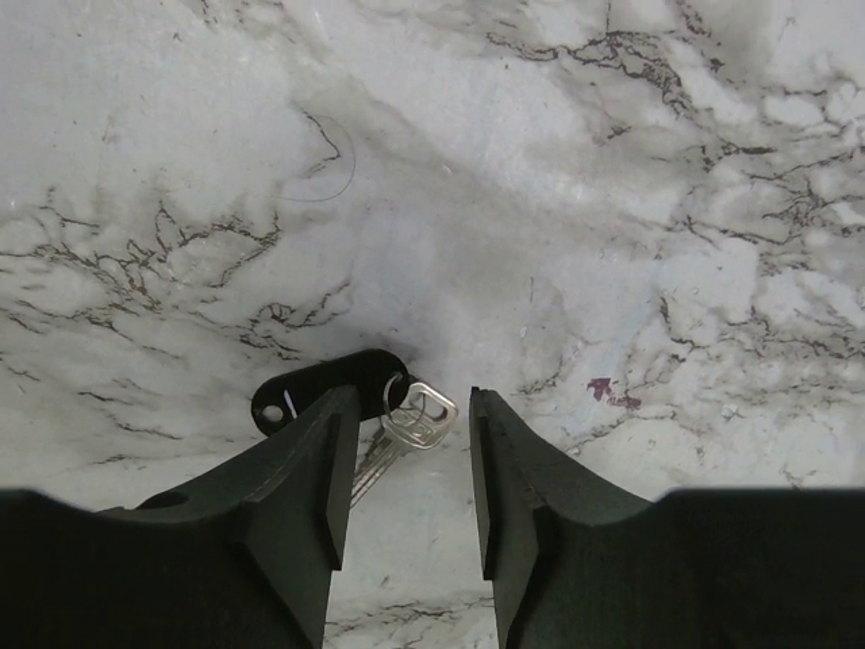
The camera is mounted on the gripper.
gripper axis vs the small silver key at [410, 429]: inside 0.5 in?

No.

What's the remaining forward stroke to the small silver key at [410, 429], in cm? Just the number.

0.7

